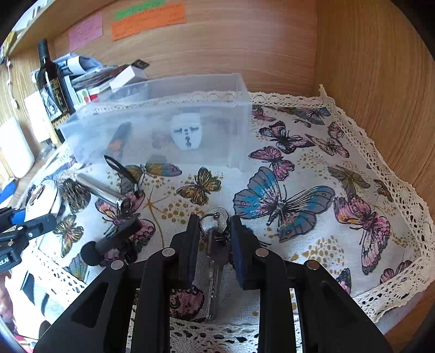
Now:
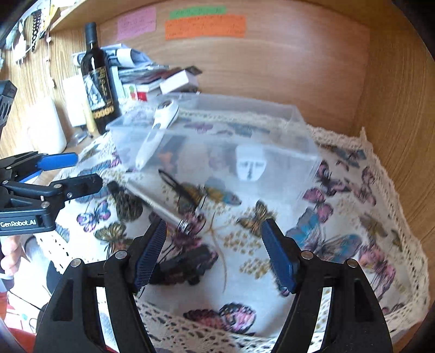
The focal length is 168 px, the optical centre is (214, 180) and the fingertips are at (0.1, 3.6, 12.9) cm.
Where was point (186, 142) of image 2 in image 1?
[132, 128]
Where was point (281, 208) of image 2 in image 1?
[227, 171]
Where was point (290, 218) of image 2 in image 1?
[239, 180]
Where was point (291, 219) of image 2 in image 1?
[241, 181]
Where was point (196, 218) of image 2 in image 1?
[133, 195]
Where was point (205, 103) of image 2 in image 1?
[151, 91]
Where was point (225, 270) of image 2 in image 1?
[163, 242]
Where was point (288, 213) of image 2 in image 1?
[236, 175]
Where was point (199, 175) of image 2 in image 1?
[142, 155]
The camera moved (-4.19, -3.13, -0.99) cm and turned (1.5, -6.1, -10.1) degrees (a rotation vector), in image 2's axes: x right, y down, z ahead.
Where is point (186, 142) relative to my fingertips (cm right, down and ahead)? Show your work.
Same point in image 1: (132, 128)
Lens distortion: too large to triangulate
Estimated depth: about 15.9 cm
Right of the camera = (x - centre x) * depth / focal length = (186 - 214) * 15.9 / 168 = -2.6 cm
Down from the camera = (y - centre y) * depth / focal length = (142 - 180) * 15.9 / 168 = -3.6 cm
From the fingertips = (right, down, depth) - fingertips = (-2.6, -3.6, 15.9) - (0.1, 3.6, 12.9) = (-2.7, -7.2, 3.0) cm
Between the fingers? no
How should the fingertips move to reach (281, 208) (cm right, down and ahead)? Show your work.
Same point in image 1: (227, 171)
Lens distortion: too large to triangulate
Estimated depth: about 17.3 cm
Right of the camera: about 7.4 cm
Down from the camera: about 3.1 cm
From the fingertips = (right, down, depth) - fingertips = (7.4, 3.1, 17.3) - (0.1, 3.6, 12.9) = (7.3, -0.5, 4.4) cm
Between the fingers? no
